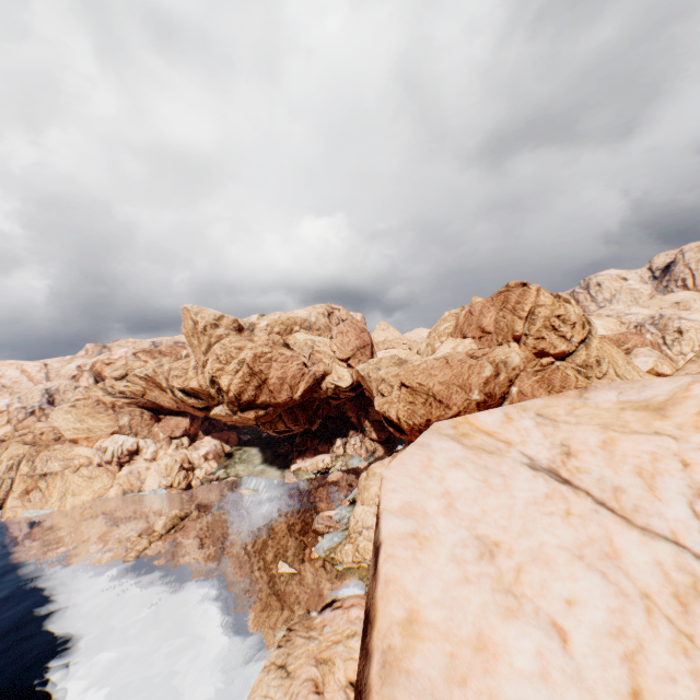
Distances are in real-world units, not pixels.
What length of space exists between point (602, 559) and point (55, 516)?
355ft

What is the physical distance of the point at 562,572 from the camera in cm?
447

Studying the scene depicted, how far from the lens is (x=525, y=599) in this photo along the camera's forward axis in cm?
416

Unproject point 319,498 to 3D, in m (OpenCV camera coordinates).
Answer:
(-6.29, 30.99, 73.19)

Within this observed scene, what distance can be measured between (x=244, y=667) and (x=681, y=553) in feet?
144

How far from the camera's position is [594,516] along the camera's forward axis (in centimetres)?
522

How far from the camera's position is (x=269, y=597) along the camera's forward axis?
4434 centimetres

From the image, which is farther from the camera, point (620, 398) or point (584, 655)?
point (620, 398)

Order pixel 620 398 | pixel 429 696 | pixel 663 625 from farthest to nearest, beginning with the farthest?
pixel 620 398 → pixel 663 625 → pixel 429 696

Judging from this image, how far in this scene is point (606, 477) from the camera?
5914 mm

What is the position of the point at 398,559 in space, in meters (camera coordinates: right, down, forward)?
(0.63, 2.70, 4.51)

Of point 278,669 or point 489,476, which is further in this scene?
point 278,669

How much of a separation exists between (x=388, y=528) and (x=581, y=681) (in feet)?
8.03

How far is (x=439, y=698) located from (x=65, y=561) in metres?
80.8

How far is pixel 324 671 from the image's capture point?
50.8 feet

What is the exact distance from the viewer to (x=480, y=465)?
6004 mm

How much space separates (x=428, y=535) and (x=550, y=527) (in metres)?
1.81

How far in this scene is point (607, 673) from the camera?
3.74 m

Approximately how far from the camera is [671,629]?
13.4 feet

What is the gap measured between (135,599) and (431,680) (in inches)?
2386

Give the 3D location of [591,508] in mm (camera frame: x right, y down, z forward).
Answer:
(3690, 2418, 5355)

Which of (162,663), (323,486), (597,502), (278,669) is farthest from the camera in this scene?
(323,486)

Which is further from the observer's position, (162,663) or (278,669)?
(162,663)
